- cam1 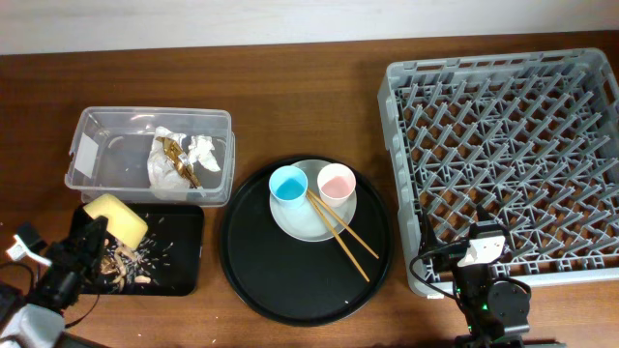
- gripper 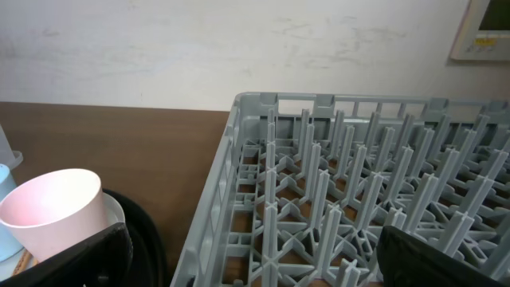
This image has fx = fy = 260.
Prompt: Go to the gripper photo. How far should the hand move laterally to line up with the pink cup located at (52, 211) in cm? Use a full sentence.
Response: I need to move sideways to line up with the pink cup located at (52, 211), and the move is 20.2 centimetres to the left.

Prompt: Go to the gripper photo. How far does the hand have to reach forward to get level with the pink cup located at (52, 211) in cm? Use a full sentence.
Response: The forward offset of the pink cup located at (52, 211) from the gripper's fingertips along the approach axis is 13.3 centimetres.

